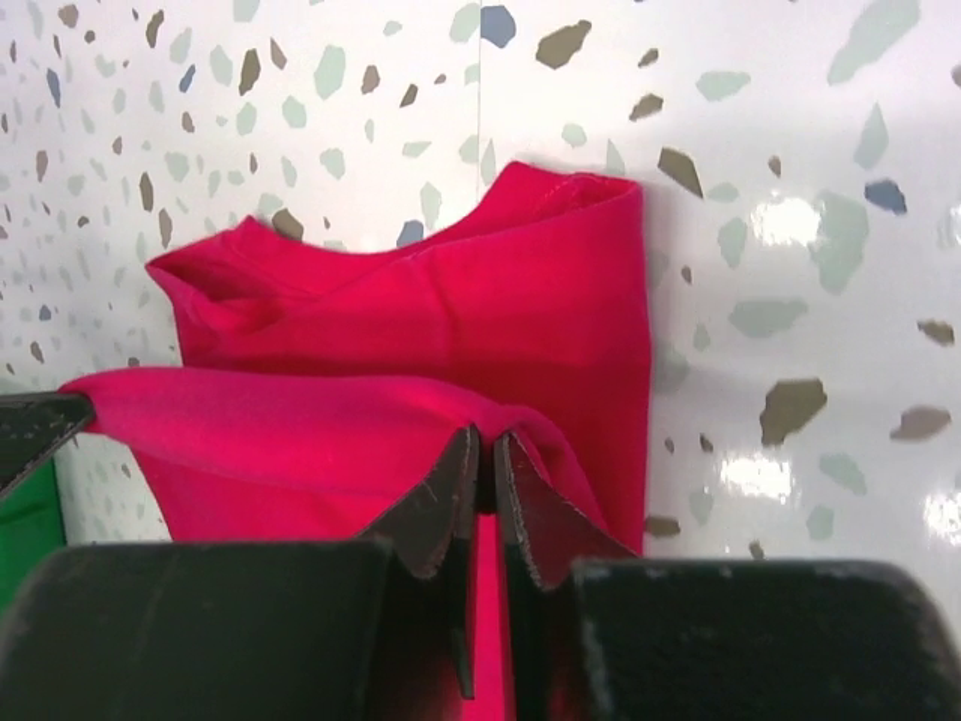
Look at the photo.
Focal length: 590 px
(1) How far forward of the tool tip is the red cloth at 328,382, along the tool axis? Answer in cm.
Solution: 5.3cm in the pointing direction.
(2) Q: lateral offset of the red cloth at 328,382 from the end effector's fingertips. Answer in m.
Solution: That's 0.059m to the left.
